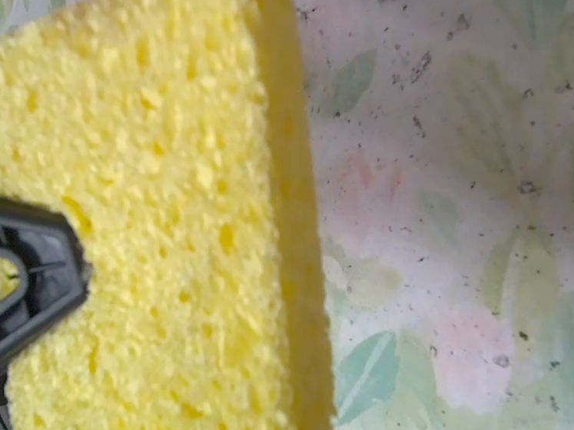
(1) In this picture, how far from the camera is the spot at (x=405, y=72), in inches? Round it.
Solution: 9 in
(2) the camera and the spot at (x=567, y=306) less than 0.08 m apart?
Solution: no
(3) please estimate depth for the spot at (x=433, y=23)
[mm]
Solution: 216 mm
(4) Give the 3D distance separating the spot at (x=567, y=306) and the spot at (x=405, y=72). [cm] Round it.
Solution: 11 cm
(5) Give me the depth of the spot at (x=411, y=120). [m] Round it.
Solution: 0.22 m
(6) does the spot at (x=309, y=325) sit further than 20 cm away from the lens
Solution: no
